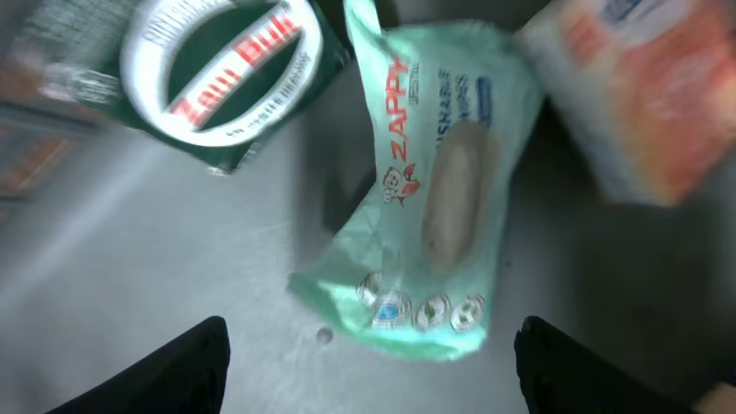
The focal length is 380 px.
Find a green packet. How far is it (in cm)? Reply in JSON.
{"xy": [397, 285], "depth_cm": 11.3}
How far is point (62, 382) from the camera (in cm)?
15.6
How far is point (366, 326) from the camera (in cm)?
11.5
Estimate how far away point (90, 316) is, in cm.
15.3
